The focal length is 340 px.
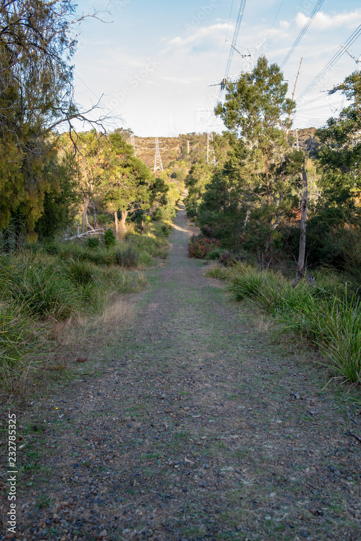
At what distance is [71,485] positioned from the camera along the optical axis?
2420mm

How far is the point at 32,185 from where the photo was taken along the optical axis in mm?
8633

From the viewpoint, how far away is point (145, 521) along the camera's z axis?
210 cm

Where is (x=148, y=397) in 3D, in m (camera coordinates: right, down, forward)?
(-0.37, 1.46, 3.86)

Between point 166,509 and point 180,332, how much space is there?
431 cm

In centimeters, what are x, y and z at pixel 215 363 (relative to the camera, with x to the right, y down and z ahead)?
(51, 136, 494)

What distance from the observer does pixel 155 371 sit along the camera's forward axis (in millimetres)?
4621

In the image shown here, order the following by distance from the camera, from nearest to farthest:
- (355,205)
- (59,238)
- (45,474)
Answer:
(45,474) < (59,238) < (355,205)

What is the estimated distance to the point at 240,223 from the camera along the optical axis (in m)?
18.3

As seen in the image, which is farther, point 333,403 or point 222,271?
point 222,271

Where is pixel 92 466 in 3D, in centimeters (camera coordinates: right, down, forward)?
(-70, 155, 265)

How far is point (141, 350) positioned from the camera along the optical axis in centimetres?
550

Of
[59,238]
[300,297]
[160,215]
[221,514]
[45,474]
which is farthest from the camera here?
[160,215]

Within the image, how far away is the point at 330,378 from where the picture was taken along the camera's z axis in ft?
13.5

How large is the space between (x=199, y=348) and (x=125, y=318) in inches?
89.1

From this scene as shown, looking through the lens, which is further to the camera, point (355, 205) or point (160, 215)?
point (160, 215)

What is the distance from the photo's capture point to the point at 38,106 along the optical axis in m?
8.12

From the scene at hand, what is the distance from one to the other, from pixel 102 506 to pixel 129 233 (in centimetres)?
2388

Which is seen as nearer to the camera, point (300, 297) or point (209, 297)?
point (300, 297)

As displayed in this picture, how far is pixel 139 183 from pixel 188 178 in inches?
969

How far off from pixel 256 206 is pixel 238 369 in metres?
13.5

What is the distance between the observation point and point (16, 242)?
8844 mm

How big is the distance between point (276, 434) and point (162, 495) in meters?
1.26
